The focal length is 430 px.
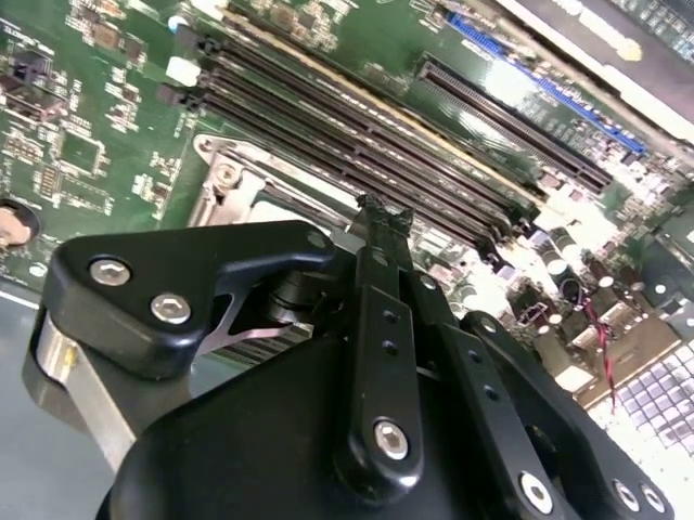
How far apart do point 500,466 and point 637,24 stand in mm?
89

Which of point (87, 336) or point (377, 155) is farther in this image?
point (377, 155)

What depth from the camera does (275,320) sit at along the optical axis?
108mm

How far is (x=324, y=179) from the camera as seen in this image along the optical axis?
0.587 ft

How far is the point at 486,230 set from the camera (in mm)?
189

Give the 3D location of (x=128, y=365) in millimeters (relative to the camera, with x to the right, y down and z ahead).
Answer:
(-35, 18, 70)

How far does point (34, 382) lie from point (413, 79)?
14.5cm

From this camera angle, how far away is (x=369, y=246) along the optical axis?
12.2cm

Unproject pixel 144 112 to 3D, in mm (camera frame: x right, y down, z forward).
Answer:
(-78, -57, 166)

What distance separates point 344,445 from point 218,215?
0.464ft

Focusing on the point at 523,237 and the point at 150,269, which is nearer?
the point at 150,269

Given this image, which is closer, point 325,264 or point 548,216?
point 325,264

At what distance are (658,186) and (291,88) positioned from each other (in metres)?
0.16

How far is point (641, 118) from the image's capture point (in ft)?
0.31

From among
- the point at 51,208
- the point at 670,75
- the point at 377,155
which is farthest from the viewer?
the point at 51,208

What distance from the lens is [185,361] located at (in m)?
0.07

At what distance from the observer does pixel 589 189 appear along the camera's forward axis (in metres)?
0.17

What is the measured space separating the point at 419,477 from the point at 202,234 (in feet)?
0.21

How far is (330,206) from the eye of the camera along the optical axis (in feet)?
0.60

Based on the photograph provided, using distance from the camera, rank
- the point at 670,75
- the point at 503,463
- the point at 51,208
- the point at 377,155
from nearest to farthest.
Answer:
1. the point at 503,463
2. the point at 670,75
3. the point at 377,155
4. the point at 51,208

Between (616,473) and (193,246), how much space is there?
0.307 ft

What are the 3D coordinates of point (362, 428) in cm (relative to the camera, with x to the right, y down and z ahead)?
(0.3, 2.5, 6.2)

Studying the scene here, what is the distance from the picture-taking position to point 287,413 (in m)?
0.07
